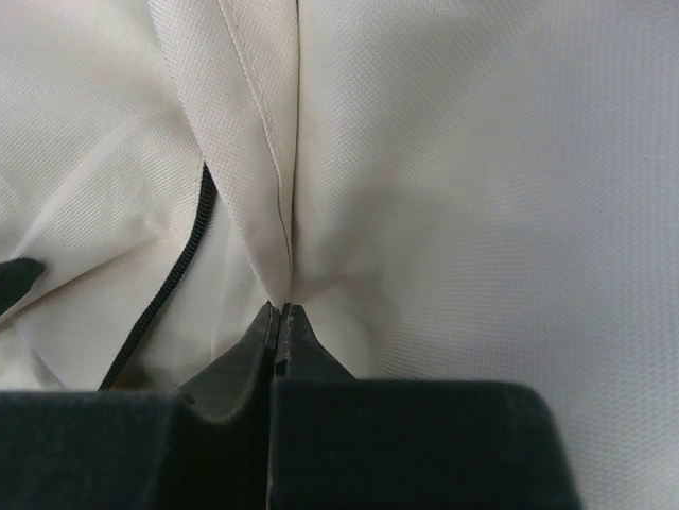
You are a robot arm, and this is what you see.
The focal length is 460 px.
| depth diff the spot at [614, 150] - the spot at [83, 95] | -44 millimetres |
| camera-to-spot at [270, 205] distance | 133 millimetres |
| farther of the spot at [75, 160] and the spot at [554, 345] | the spot at [75, 160] |
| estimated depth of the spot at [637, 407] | 112 millimetres |
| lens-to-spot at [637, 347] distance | 110 millimetres |
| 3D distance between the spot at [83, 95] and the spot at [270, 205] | 80 millimetres |
